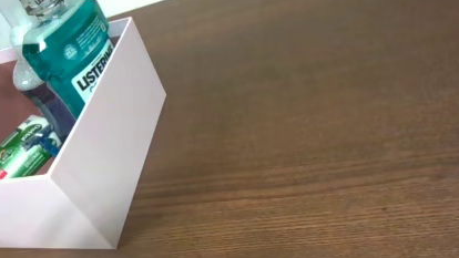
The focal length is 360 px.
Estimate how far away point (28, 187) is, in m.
0.23
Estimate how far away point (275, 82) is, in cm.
35.3
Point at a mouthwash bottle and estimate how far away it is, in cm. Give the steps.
Pixel: (67, 49)
Edges: (21, 49), (106, 29)
Size in pixels = sqrt((106 - 21)^2 + (49 - 29)^2) = 87 px
Actual size ≈ 6.7 cm
Depth = focal length * actual size / size in pixels = 360 * 6.7 / 87 = 27.7 cm
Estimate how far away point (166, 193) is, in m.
0.30
